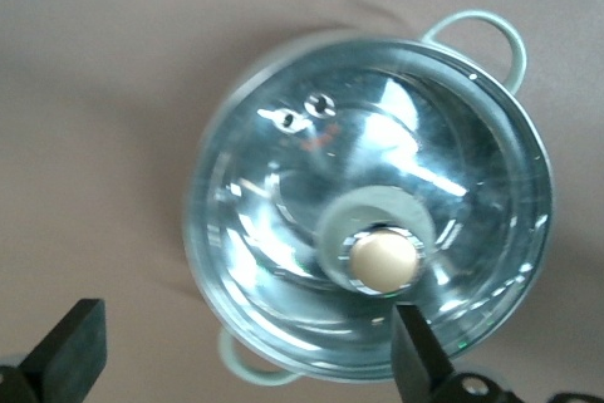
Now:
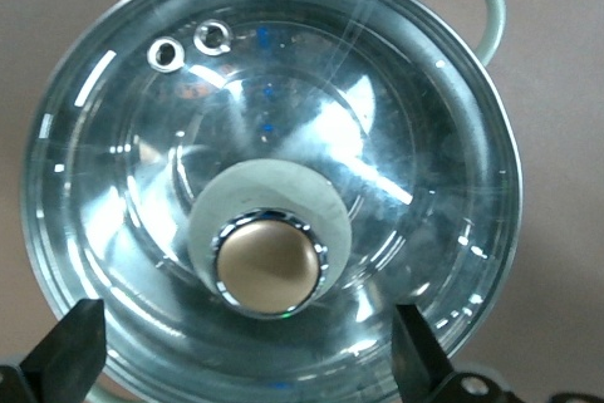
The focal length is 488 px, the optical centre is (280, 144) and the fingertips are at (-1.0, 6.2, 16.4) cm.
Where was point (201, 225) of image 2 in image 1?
[330, 239]
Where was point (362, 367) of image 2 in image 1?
[451, 322]
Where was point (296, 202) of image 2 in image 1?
[395, 214]
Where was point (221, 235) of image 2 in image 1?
[347, 246]
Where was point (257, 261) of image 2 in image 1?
[378, 260]
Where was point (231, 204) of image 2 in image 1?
[350, 223]
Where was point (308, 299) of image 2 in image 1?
[412, 279]
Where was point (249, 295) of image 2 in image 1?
[372, 283]
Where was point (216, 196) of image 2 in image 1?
[337, 218]
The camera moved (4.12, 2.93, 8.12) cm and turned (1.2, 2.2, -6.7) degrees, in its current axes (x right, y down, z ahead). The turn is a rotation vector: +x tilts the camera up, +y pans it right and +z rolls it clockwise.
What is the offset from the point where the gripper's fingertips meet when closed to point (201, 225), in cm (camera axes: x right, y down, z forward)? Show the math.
In image 1: (330, 239)
Lens distortion: small
Corrected for the turn = (330, 239) rotated by (-1.2, -2.2, 6.7) degrees = (299, 253)
Disparity in x = 299 - 201 = 98 px
Pixels from centre = 299 - 280 = 19 px
Depth = (focal length * move right - pixels from centre * move ahead) / disparity = (488 * 4.12 - 19 * 8.12) / 98 = (2010.56 - 154.28) / 98 = 1856.28 / 98 = 18.9 cm
Right of the camera = (x - centre x) * depth / focal length = (201 - 280) * 18.9 / 488 = -3.1 cm
Down from the camera = (y - centre y) * depth / focal length = (225 - 144) * 18.9 / 488 = 3.1 cm
From the fingertips = (right, down, depth) - fingertips = (-3.1, 3.1, 18.9) - (-1.0, 6.2, 16.4) = (-2.1, -3.1, 2.5) cm
Between the fingers? no
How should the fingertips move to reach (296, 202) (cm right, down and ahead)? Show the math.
In image 1: (395, 214)
Lens distortion: small
Corrected for the turn = (395, 214) rotated by (-1.2, -2.2, 6.7) degrees = (366, 236)
Disparity in x = 366 - 296 = 70 px
Pixels from centre = 366 - 280 = 86 px
Depth = (focal length * move right - pixels from centre * move ahead) / disparity = (488 * 4.12 - 86 * 8.12) / 70 = (2010.56 - 698.32) / 70 = 1312.24 / 70 = 18.7 cm
Right of the camera = (x - centre x) * depth / focal length = (296 - 280) * 18.7 / 488 = 0.6 cm
Down from the camera = (y - centre y) * depth / focal length = (202 - 144) * 18.7 / 488 = 2.2 cm
From the fingertips = (right, down, depth) - fingertips = (0.6, 2.2, 18.7) - (-1.0, 6.2, 16.4) = (1.6, -4.0, 2.3) cm
Between the fingers? no
